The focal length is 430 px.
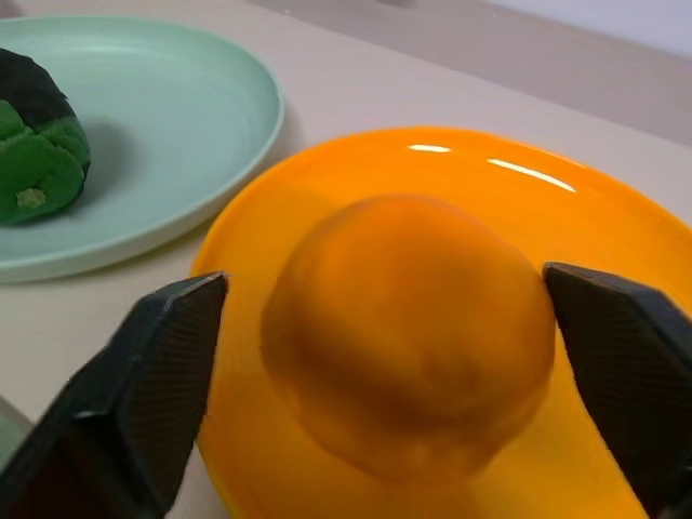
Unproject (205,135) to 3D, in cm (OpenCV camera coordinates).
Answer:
(-6.6, -6.0, 20.6)

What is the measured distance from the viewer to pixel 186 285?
0.274 feet

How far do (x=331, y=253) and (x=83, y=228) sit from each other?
111 millimetres

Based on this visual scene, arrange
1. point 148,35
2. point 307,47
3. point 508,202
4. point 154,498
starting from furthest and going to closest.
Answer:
point 307,47, point 148,35, point 508,202, point 154,498

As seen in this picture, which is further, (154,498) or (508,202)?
(508,202)

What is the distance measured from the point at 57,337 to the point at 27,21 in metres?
0.207

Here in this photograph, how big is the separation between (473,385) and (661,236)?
144 millimetres

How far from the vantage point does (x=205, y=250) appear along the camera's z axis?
13.9 centimetres

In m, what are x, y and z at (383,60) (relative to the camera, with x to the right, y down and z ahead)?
(0.030, -0.143, 0.302)

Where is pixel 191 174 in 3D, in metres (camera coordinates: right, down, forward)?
(-0.065, -0.036, 0.182)

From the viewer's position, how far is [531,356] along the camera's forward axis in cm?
8.6

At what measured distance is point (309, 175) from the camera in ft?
0.600

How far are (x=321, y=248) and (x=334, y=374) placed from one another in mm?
28

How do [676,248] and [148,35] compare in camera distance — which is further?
[148,35]

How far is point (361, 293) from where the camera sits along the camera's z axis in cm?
8.8

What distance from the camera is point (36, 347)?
12.6 centimetres

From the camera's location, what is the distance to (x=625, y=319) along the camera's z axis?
71 millimetres

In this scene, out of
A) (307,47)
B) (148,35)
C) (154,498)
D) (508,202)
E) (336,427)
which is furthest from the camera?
(307,47)

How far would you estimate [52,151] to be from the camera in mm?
144

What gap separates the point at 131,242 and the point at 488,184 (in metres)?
0.156

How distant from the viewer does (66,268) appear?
0.136 m

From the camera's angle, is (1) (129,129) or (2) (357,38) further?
(2) (357,38)

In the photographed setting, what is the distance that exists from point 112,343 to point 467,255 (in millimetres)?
68
